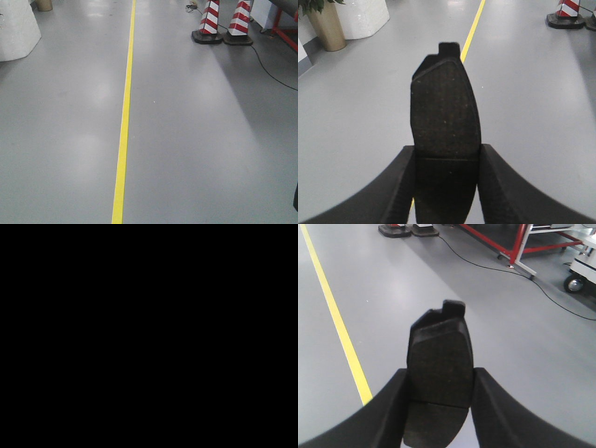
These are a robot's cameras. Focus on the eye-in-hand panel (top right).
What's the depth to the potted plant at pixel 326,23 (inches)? It's 95.0 inches away.
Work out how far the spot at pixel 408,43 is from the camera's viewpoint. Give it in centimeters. Somewhere near 259.2 centimeters.
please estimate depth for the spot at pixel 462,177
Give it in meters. Estimated at 0.128 meters.
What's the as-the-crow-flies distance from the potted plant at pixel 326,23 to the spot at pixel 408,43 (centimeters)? Around 85.8 centimeters.
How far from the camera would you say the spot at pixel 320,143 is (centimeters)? The spot at pixel 320,143 sits about 153.8 centimeters away.
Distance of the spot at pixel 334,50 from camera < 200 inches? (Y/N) Y.
